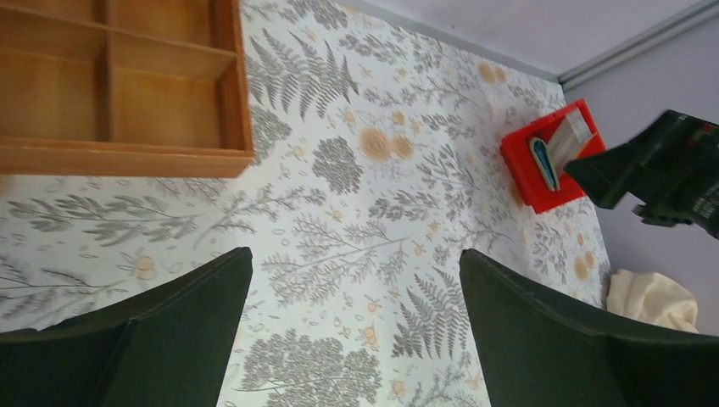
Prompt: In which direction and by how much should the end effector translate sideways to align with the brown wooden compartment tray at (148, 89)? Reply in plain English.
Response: 167 millimetres left, more or less.

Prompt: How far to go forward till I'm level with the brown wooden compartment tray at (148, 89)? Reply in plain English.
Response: Something like 174 millimetres.

